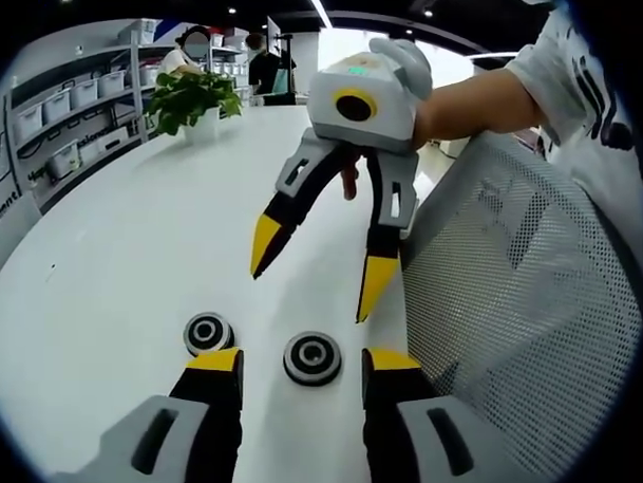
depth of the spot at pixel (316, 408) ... 5 inches
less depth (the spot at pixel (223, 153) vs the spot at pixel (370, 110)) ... the spot at pixel (370, 110)
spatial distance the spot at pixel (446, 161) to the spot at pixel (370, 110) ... 144 inches
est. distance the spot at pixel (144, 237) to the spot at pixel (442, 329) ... 16 inches
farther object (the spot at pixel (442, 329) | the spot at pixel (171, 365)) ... the spot at pixel (442, 329)
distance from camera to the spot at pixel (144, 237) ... 10 inches
